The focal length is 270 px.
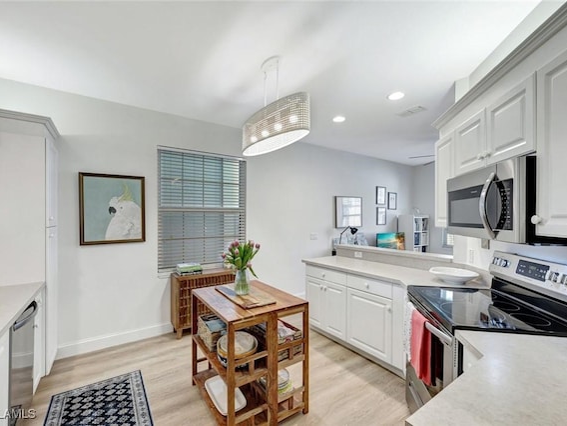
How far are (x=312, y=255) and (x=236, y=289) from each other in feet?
9.48

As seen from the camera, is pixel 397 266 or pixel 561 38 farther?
pixel 397 266

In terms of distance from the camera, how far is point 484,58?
2.10m

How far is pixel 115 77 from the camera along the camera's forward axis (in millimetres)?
2503

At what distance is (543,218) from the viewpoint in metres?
1.20

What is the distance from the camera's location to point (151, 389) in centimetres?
224

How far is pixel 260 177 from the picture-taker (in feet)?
13.5

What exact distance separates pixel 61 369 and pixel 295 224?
10.7ft

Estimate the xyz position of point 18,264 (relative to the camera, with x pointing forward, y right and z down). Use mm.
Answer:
(2180, -2107, 408)

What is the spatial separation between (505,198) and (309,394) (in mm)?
1965

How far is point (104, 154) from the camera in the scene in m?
2.97

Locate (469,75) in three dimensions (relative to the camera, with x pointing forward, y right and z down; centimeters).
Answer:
(237, 164, -121)

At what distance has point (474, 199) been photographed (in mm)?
1656

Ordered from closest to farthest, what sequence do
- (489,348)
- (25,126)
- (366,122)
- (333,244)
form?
(489,348), (25,126), (366,122), (333,244)

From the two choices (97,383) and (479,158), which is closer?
(479,158)

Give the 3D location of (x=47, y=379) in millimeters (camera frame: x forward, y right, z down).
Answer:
(2379, -2050, 1444)

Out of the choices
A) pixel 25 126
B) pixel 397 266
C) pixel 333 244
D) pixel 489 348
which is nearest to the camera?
pixel 489 348

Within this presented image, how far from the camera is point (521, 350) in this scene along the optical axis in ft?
3.41

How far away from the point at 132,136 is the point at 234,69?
1578 mm

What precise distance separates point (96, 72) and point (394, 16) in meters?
2.46

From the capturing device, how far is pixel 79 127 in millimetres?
2853

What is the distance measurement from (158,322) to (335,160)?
3884mm

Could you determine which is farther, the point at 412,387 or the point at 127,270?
the point at 127,270
